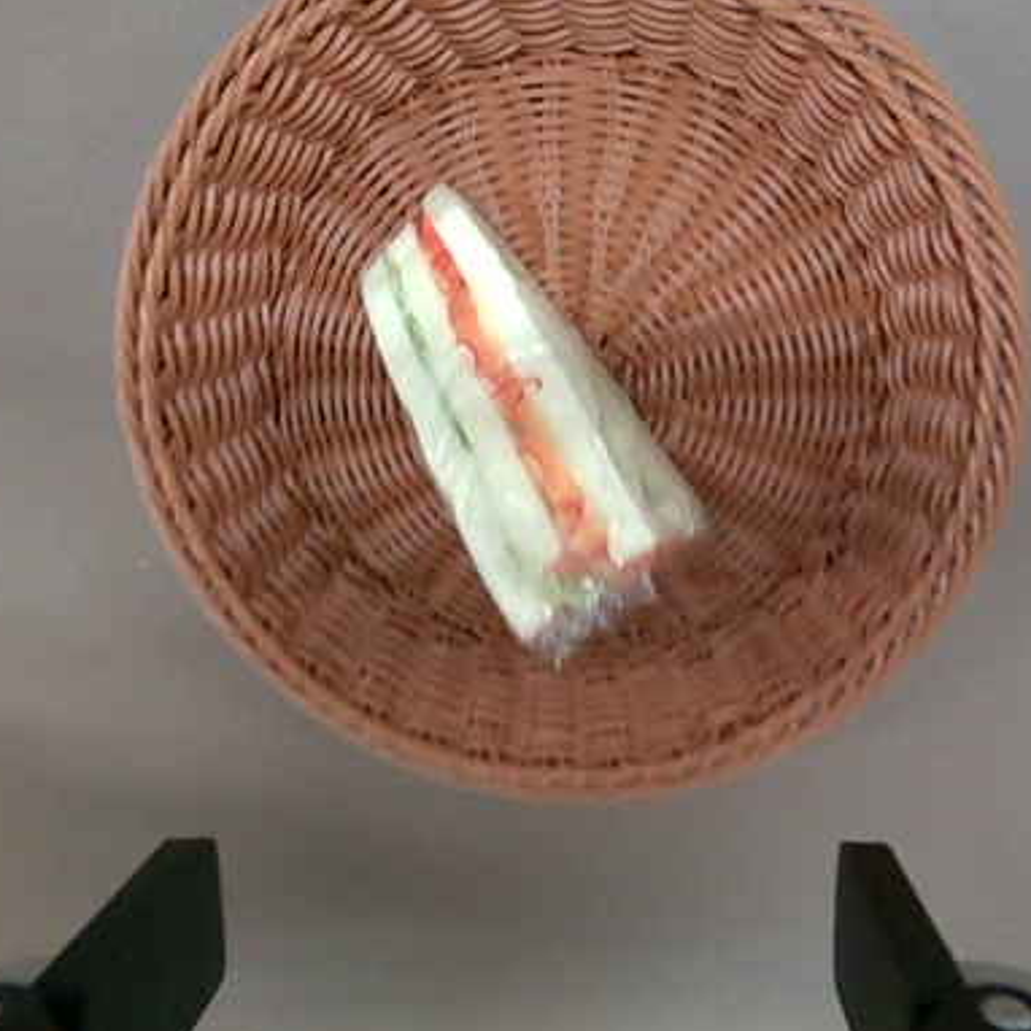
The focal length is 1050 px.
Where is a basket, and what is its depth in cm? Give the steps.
Pixel: (824, 268)
Opposite edges: (117, 345), (1026, 345)
Size in the image = 1026 - 117 = 909 px
True size ≈ 28.7 cm
Distance = focal length × true size / size in the image = 1050 × 28.7 / 909 = 33.2 cm
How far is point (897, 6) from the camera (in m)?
0.346
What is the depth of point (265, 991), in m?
0.484
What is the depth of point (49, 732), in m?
0.442
